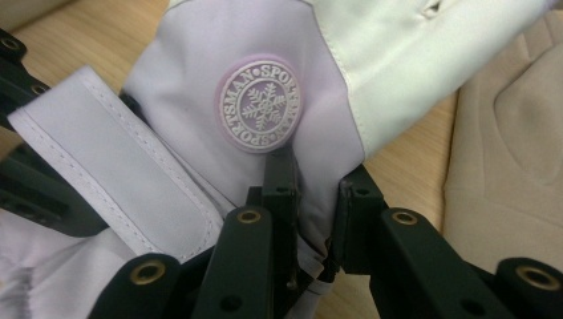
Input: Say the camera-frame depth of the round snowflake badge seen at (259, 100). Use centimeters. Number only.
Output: 8.3
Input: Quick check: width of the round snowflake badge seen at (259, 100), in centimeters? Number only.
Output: 2.4
